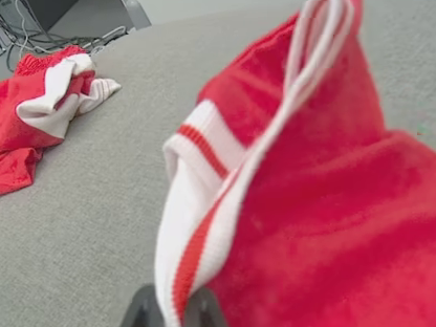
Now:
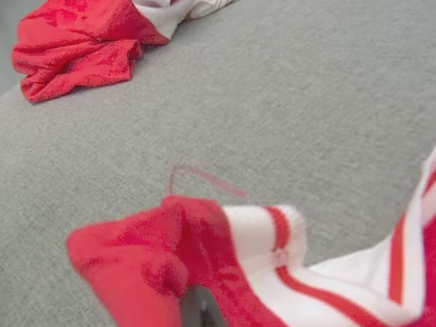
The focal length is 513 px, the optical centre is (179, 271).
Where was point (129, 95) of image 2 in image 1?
[31, 201]
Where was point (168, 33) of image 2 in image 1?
[60, 133]
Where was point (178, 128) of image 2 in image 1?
[70, 232]
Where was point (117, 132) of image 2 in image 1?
[23, 240]
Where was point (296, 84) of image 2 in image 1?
[161, 177]
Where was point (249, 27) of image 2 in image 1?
[127, 119]
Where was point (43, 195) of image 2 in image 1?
out of view
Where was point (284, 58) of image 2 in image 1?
[153, 150]
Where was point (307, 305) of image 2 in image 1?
out of view
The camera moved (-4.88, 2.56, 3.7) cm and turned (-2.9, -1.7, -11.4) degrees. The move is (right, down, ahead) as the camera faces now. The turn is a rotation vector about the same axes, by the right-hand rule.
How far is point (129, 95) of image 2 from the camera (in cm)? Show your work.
Match in image 1: (31, 201)
Lens distortion: small
With the camera's turn undone = (31, 201) rotated by (2.9, 1.7, 11.4) degrees = (65, 149)
Disparity in x = 65 - 129 = -64 px
Pixels from centre = 65 - 179 = -114 px
Depth = (focal length * move right - pixels from centre * move ahead) / disparity = (513 * (-4.88) - (-114) * 3.7) / (-64) = (-2503.44 - (-421.8)) / (-64) = -2081.64 / (-64) = 32.5 cm
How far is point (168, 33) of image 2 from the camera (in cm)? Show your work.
Match in image 1: (60, 133)
Lens distortion: small
With the camera's turn undone = (60, 133) rotated by (2.9, 1.7, 11.4) degrees = (106, 86)
Disparity in x = 106 - 168 = -62 px
Pixels from centre = 106 - 179 = -73 px
Depth = (focal length * move right - pixels from centre * move ahead) / disparity = (513 * (-4.88) - (-73) * 3.7) / (-62) = (-2503.44 - (-270.1)) / (-62) = -2233.34 / (-62) = 36.0 cm
